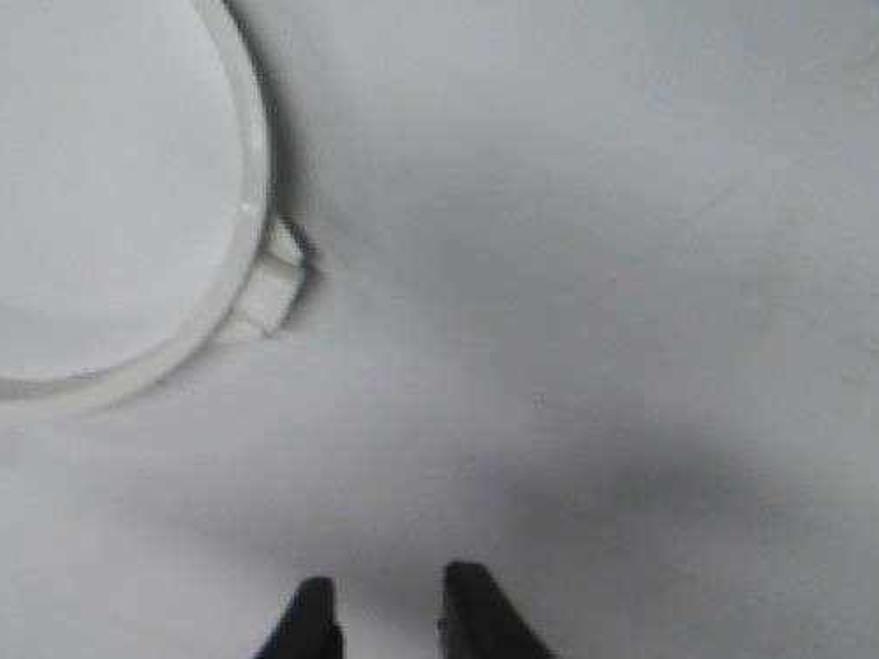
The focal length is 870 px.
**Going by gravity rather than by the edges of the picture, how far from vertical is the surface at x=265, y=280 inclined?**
86°

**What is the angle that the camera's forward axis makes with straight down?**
11°

